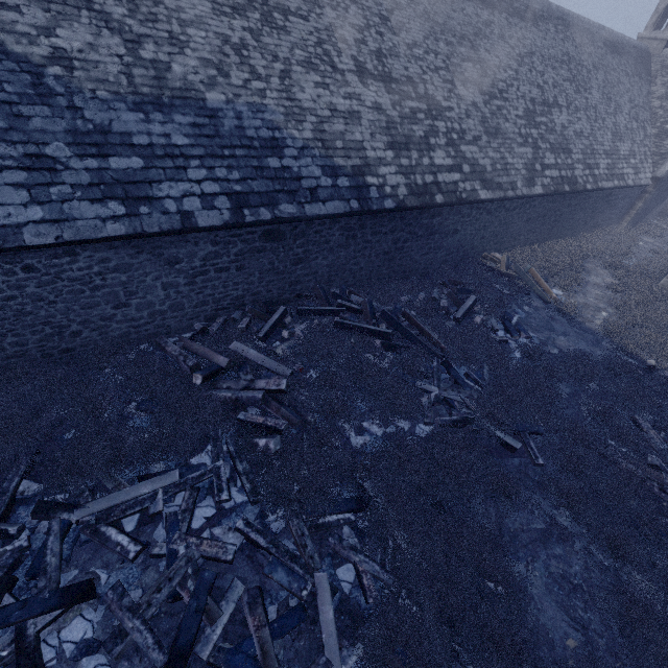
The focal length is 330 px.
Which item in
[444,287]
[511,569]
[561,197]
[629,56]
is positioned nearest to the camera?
[511,569]

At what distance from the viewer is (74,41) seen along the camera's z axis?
19.6 ft

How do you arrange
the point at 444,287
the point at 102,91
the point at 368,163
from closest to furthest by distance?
the point at 102,91 → the point at 368,163 → the point at 444,287

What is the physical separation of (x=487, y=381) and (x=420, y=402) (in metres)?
2.19

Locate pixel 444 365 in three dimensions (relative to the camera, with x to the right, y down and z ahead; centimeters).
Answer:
(283, 82, 859)

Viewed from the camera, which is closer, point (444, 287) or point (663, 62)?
point (444, 287)

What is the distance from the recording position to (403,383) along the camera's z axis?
763 cm

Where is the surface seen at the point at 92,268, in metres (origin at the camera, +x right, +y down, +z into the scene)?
(-4.48, -1.21, 6.20)

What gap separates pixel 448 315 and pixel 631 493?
5.66 m

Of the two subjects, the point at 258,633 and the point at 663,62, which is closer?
the point at 258,633

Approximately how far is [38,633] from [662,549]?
9306 mm

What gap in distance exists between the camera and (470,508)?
231 inches

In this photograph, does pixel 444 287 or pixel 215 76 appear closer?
pixel 215 76

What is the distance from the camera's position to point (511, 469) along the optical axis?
266 inches

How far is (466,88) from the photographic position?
11797 mm

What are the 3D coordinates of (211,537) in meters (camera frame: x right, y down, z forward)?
(-1.85, 3.07, 5.05)

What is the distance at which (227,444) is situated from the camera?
5965 mm

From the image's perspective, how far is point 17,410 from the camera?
5797mm

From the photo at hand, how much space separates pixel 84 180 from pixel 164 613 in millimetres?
6788

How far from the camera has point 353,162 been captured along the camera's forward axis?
8.70 metres

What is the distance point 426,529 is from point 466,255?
34.9 ft

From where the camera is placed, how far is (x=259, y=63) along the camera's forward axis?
774 centimetres

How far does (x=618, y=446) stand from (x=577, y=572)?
10.4 feet
